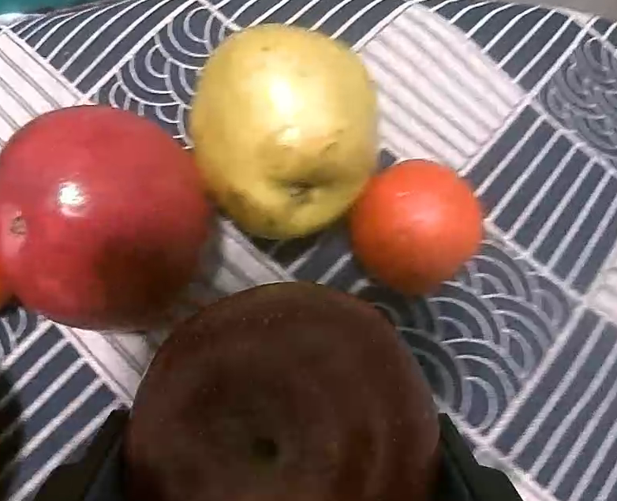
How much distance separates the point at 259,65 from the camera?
13.4cm

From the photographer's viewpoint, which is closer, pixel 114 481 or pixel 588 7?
pixel 114 481

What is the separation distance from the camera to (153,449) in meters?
0.086

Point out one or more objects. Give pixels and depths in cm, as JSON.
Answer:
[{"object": "dark red apple", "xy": [280, 443], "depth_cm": 8.0}]

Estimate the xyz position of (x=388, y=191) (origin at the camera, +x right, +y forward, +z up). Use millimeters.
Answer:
(25, 151, 19)

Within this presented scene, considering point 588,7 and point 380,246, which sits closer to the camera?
point 380,246

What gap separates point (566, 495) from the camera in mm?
143

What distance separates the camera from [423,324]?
6.85 inches

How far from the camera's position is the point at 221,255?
0.181 metres

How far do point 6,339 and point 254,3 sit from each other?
0.614ft

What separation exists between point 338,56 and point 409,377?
9.6cm

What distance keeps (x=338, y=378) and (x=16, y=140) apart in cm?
11.9

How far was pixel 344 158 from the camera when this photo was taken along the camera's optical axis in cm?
13.6

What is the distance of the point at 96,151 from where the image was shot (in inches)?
4.91

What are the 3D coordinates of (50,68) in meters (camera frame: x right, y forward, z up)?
(-0.122, 0.201, 0.091)

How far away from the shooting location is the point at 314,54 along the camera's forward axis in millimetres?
136

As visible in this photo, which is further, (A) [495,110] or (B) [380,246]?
(A) [495,110]

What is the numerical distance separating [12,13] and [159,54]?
0.222m
